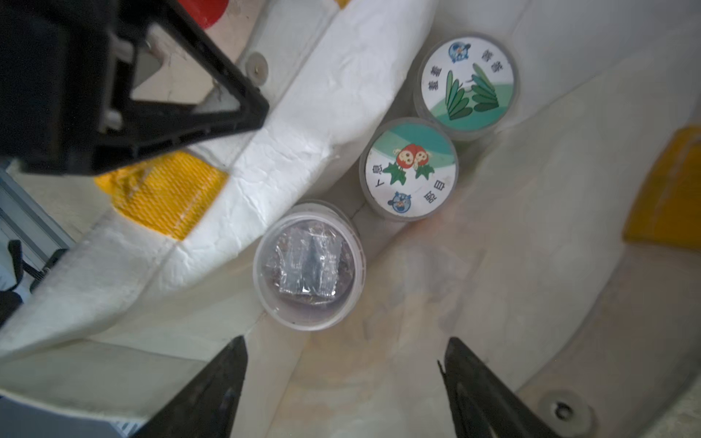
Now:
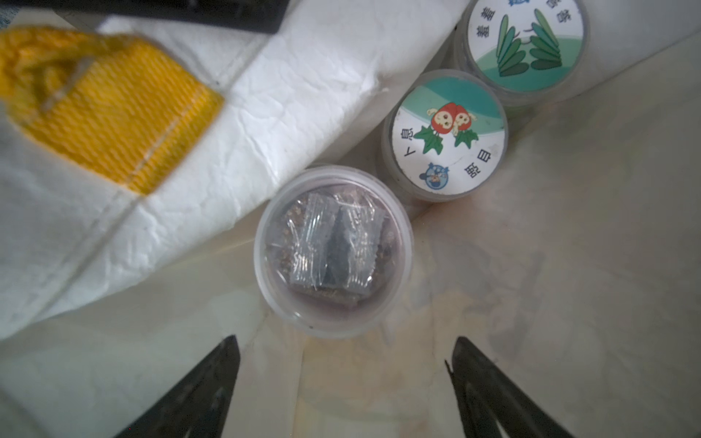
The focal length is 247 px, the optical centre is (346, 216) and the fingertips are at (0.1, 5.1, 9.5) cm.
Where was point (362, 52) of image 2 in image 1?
[320, 133]
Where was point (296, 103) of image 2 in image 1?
[276, 170]
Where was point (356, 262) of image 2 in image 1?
[325, 275]
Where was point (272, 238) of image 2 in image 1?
[265, 261]
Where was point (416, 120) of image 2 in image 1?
[384, 158]
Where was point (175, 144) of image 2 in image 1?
[198, 207]
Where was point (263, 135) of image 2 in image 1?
[255, 194]
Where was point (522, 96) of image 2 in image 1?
[470, 133]
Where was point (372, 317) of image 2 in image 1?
[337, 313]
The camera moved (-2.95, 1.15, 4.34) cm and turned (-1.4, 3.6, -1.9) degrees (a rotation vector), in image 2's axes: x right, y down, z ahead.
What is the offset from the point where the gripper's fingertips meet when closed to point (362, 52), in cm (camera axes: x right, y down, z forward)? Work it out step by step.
In image 1: (320, 133)
Lens distortion: small
With the camera's turn undone = (320, 133) rotated by (1.4, -3.6, 1.9) degrees = (307, 124)
Shift in y = 124 - 52 = 72 px
Pixels from centre = 124 - 216 = -92 px
Depth = (focal length * move down - pixels from centre * move ahead) / shift = (247 * 1.15 - (-92) * 4.34) / 72 = (284.05 - (-399.28)) / 72 = 683.33 / 72 = 9.5 cm
Right of the camera ~ 0.6 cm
Down from the camera ~ -5.9 cm
From the fingertips = (right, down, depth) - fingertips = (0.6, -5.9, 9.5) - (0.1, 5.1, 9.5) = (0.5, -11.0, 0.0) cm
Is that point where the fingertips would close? no
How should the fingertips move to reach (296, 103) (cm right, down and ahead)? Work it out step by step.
In image 1: (276, 170)
Lens distortion: small
With the camera's turn undone = (276, 170) rotated by (1.4, -3.6, 1.9) degrees = (260, 160)
Shift in y = 160 - 103 = 57 px
Pixels from centre = 160 - 216 = -56 px
Depth = (focal length * move down - pixels from centre * move ahead) / shift = (247 * 1.15 - (-56) * 4.34) / 57 = (284.05 - (-243.04)) / 57 = 527.09 / 57 = 9.2 cm
Right of the camera ~ -1.9 cm
Down from the camera ~ -4.0 cm
From the fingertips = (right, down, depth) - fingertips = (-1.9, -4.0, 9.2) - (0.1, 5.1, 9.5) = (-2.0, -9.1, -0.3) cm
Is that point where the fingertips would close? no
